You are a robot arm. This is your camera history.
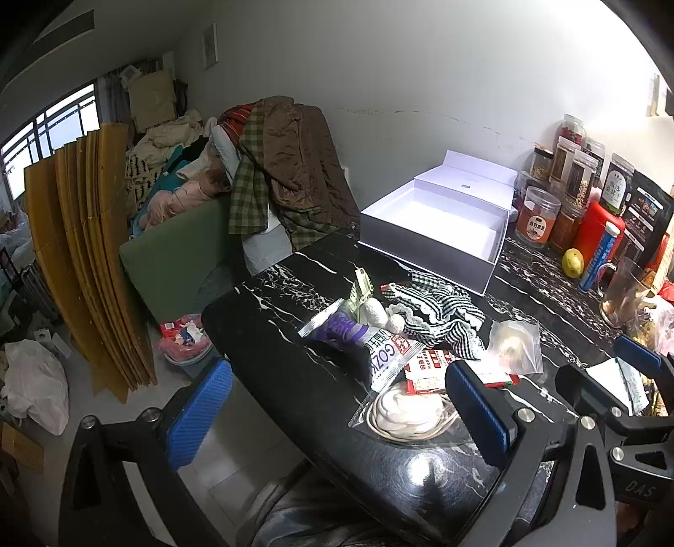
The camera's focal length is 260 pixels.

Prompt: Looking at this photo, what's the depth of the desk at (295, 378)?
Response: 25.7 centimetres.

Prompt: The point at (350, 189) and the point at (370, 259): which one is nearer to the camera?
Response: The point at (370, 259).

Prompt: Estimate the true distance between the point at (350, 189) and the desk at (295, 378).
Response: 96.3 centimetres.

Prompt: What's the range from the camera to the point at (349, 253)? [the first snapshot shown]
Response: 41.4 centimetres.

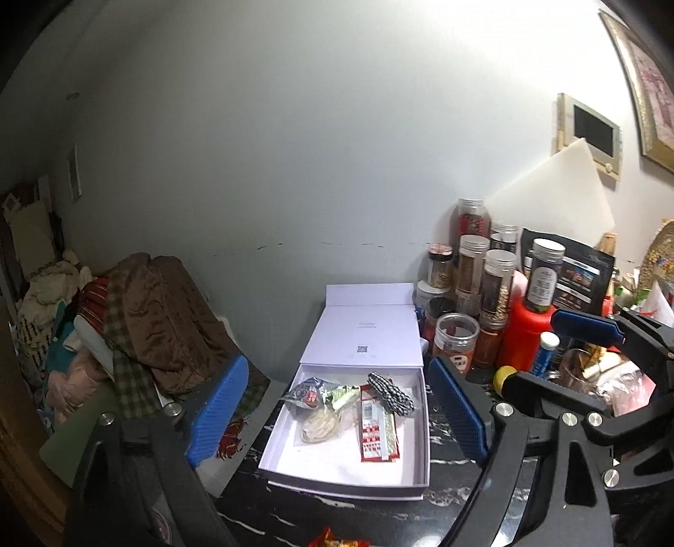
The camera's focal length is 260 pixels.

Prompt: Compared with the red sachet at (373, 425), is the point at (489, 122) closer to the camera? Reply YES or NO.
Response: NO.

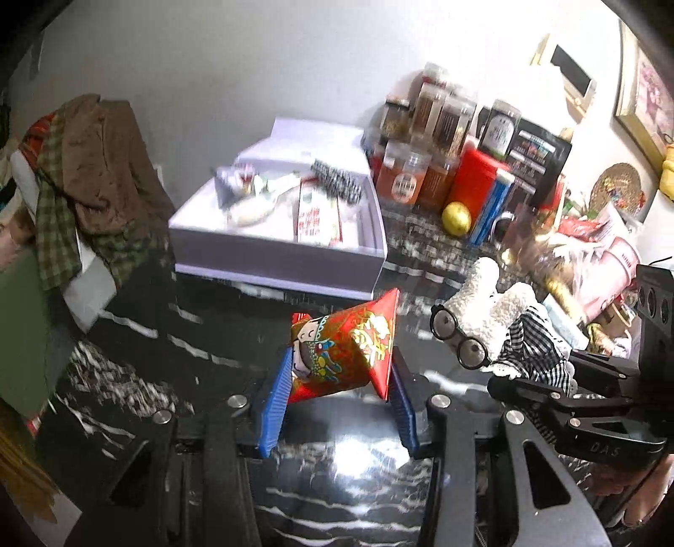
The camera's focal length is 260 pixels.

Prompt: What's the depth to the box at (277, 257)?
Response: 24.1 centimetres.

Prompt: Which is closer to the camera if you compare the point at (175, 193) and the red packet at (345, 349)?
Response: The red packet at (345, 349).

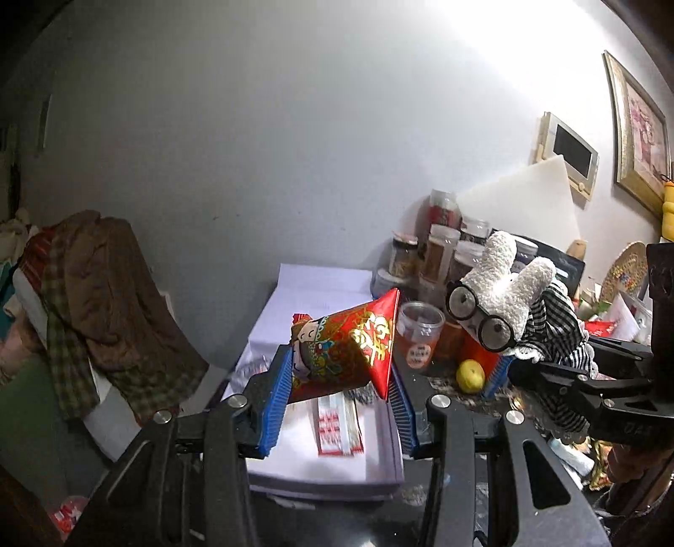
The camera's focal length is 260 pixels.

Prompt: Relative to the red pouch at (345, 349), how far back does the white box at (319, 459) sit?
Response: 17.5 centimetres.

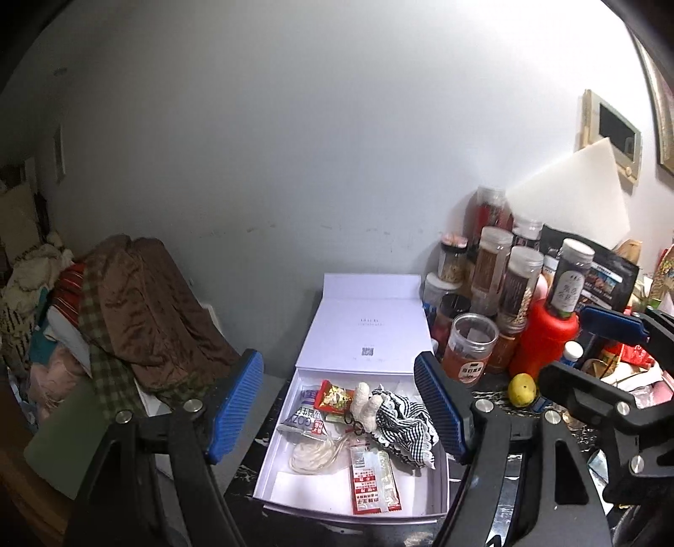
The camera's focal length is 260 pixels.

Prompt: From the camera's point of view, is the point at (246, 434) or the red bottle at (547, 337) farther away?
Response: The point at (246, 434).

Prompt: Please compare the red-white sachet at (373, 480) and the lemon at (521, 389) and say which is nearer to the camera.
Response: The red-white sachet.

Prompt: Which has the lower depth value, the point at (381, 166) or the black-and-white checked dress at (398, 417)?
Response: The black-and-white checked dress at (398, 417).

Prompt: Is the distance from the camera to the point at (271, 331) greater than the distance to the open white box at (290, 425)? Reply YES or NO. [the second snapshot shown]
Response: YES.

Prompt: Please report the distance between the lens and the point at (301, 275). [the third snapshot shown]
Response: 25.6 centimetres.

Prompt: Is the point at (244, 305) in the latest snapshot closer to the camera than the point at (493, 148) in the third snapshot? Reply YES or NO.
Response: NO.

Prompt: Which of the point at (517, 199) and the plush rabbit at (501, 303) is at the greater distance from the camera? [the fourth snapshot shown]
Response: The point at (517, 199).

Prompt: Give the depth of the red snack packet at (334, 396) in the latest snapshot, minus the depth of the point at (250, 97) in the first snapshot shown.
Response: -84.7 centimetres.

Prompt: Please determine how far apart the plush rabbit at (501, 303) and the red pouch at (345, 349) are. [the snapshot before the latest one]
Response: 8.6 centimetres.

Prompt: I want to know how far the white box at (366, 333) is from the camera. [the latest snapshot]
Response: 46.0 centimetres.

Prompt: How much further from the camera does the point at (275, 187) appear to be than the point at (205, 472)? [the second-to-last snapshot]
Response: 52.8 centimetres.

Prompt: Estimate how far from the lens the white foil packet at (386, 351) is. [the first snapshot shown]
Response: 22.6 centimetres.

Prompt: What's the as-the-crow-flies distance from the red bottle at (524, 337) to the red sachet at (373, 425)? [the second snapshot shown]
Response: 30.0 centimetres.

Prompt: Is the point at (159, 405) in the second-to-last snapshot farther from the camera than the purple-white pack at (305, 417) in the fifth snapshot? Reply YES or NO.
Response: YES.

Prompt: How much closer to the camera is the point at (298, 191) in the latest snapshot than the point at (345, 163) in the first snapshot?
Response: 45.1 centimetres.

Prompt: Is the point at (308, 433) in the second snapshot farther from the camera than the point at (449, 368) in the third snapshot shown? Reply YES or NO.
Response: YES.

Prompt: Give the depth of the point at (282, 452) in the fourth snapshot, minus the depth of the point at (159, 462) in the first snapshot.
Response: 23.5 centimetres.

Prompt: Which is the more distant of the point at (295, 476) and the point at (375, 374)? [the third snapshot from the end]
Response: The point at (295, 476).

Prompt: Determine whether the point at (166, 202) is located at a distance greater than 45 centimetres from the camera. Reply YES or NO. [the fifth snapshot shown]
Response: YES.

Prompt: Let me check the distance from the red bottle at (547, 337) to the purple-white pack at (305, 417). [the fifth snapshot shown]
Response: 39.1 centimetres.

